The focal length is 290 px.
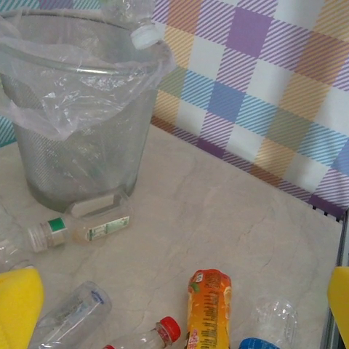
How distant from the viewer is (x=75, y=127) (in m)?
0.365

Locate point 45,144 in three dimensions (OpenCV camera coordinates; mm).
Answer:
(-186, -43, 416)

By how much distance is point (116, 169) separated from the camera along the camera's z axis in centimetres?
48.4

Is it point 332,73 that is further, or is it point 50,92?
point 332,73

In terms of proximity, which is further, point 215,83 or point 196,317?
point 215,83

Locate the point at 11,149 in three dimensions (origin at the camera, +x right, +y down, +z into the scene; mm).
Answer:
(-353, -54, 623)

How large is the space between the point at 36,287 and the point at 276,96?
692mm

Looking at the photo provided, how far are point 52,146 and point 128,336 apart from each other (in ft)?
0.916

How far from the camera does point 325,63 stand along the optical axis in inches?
23.41

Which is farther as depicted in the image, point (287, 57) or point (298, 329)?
point (287, 57)

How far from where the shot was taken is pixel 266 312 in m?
0.439

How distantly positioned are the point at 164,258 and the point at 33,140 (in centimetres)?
27.6

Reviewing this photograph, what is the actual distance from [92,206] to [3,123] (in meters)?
0.304

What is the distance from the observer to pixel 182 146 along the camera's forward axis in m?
0.766

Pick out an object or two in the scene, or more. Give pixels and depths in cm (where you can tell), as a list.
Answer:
- white cap (144, 33)
- table (246, 219): 59.5 cm
- green-capped bottle (85, 226): 45.8 cm
- orange bottle (208, 302): 37.2 cm

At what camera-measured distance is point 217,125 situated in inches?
31.48

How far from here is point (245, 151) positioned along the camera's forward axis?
0.788 meters

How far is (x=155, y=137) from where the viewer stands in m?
0.775
